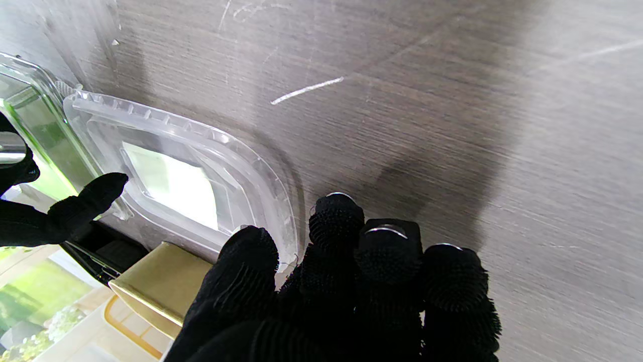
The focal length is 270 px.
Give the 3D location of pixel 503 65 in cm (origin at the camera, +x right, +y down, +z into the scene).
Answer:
(5.0, -3.3, 7.2)

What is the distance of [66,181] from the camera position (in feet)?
0.737

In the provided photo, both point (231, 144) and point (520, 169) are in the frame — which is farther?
point (231, 144)

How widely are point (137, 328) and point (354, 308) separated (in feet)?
1.911

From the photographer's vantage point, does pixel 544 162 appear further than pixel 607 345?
No

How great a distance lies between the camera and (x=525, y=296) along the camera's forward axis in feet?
0.396

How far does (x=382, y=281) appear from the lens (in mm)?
92

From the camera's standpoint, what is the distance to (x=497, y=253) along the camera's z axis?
0.112 m

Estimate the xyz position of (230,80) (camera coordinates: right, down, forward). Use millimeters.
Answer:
(-35, -47, 114)

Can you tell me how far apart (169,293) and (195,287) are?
0.022 metres

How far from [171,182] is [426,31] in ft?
0.591

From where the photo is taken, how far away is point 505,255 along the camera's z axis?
0.111 meters

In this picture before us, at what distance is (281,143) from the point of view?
12.5cm

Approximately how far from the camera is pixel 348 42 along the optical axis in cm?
8.5

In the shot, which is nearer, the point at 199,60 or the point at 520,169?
the point at 520,169

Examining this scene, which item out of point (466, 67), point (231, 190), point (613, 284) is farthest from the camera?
point (231, 190)

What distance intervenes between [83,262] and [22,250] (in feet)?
1.233

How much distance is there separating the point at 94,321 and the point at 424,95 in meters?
0.684

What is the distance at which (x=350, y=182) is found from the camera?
12.2 cm

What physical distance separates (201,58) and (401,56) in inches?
3.20

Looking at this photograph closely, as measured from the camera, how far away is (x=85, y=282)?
57.4cm

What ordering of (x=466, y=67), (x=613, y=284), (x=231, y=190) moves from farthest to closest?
(x=231, y=190) > (x=613, y=284) > (x=466, y=67)

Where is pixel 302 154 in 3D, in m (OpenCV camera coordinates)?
(-0.005, -0.017, 0.123)
